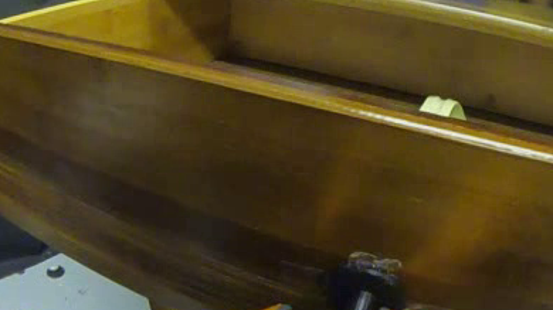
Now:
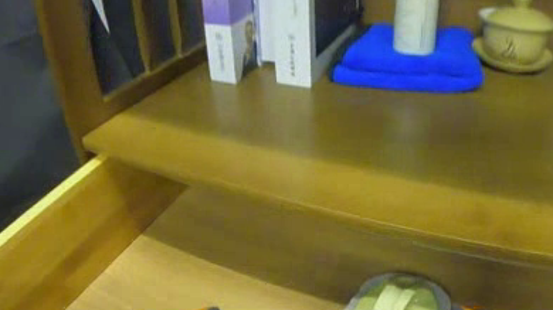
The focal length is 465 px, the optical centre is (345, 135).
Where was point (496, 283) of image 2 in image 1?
hidden
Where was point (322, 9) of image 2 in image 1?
out of view
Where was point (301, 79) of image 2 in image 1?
out of view
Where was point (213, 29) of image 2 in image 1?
out of view
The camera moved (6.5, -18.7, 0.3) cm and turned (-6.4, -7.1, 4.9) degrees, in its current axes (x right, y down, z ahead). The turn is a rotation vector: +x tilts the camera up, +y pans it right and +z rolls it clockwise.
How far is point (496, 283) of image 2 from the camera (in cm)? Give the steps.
Same point in image 1: hidden, so can't triangulate
Depth ≈ 35.9 cm
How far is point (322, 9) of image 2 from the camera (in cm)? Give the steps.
Same point in image 1: out of view, so can't triangulate
Depth ≈ 41.6 cm
